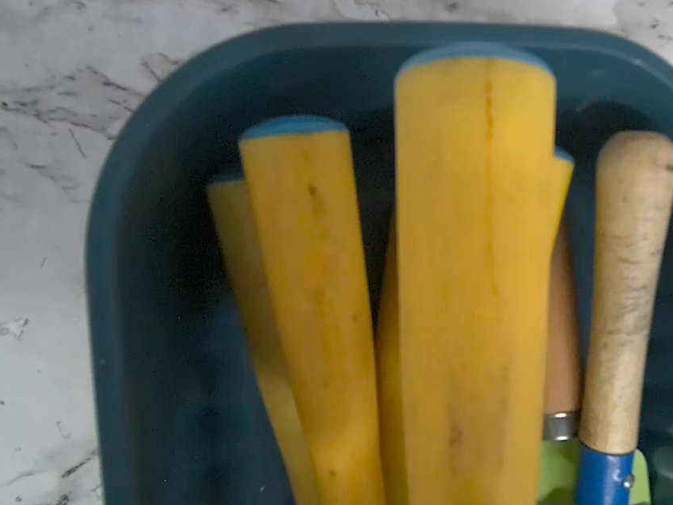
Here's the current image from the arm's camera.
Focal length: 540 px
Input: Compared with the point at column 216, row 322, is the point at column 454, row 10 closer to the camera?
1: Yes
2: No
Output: 2
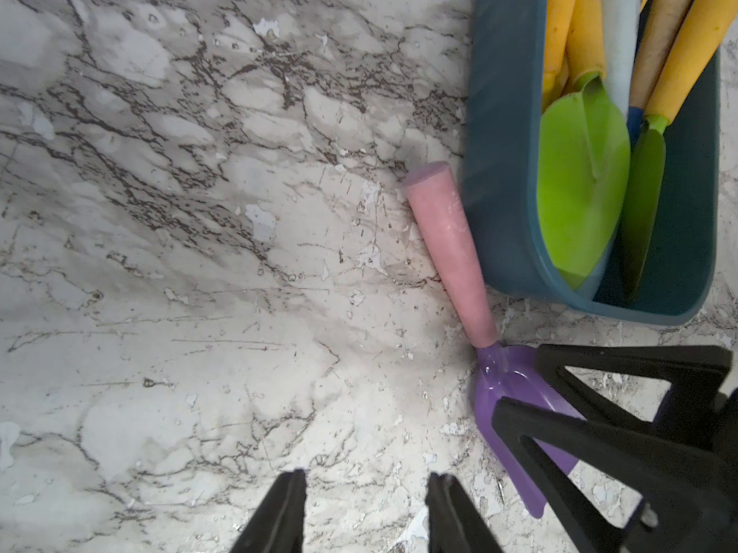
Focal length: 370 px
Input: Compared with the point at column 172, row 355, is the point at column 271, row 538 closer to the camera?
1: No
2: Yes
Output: 2
